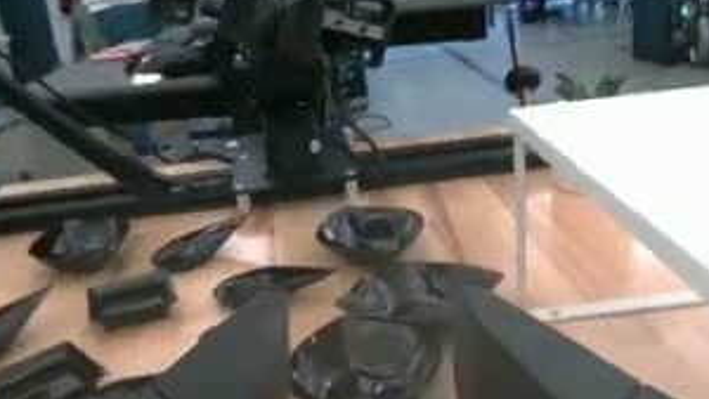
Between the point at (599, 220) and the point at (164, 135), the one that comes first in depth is the point at (599, 220).
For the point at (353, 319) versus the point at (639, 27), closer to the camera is the point at (353, 319).
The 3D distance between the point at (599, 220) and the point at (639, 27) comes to 490.5 centimetres.
